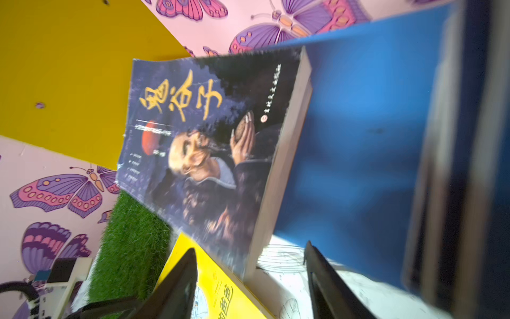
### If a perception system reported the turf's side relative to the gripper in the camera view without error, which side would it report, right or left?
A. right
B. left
B.

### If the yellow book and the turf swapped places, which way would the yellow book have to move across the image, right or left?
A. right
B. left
B.

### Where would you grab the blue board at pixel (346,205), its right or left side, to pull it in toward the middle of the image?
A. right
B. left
B.

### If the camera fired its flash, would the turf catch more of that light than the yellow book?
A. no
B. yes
A.

